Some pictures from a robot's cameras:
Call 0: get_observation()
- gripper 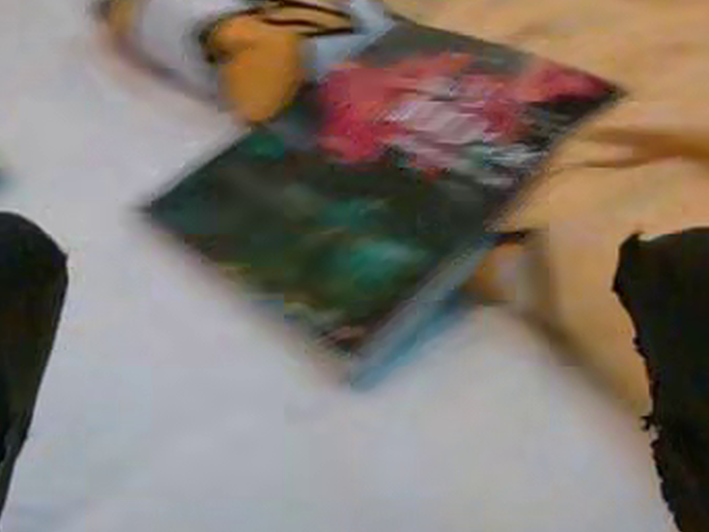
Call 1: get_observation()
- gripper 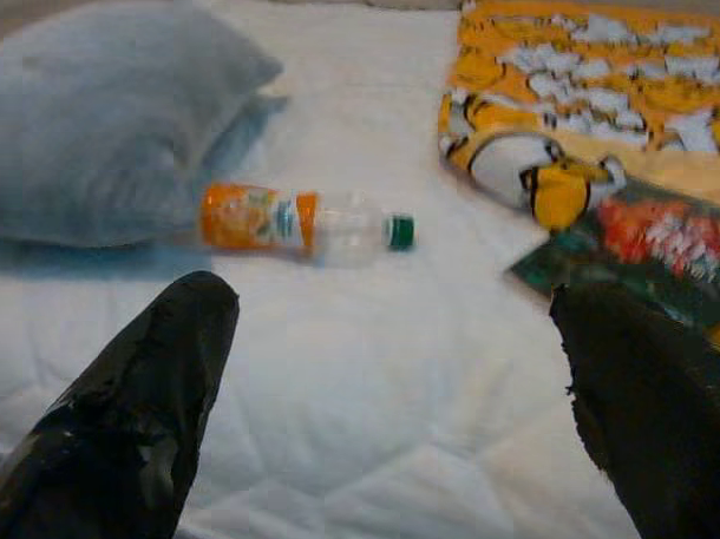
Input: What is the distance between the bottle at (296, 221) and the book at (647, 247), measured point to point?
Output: Around 286 millimetres.
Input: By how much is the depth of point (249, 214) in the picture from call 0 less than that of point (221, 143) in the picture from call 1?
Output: 212 millimetres.
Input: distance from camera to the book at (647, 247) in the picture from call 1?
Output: Around 388 millimetres.
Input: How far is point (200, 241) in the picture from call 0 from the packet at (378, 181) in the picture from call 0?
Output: Around 81 millimetres.
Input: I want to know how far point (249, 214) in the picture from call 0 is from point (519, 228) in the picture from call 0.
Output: Around 115 millimetres.
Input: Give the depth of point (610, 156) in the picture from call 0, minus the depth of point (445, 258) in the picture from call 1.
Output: -76 millimetres.
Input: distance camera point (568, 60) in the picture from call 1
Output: Around 818 millimetres.
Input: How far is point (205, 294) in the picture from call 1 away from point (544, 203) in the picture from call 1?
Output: Around 409 millimetres.
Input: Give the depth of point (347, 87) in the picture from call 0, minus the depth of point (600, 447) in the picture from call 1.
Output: 329 millimetres.
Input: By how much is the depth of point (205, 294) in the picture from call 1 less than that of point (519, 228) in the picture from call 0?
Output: 240 millimetres.
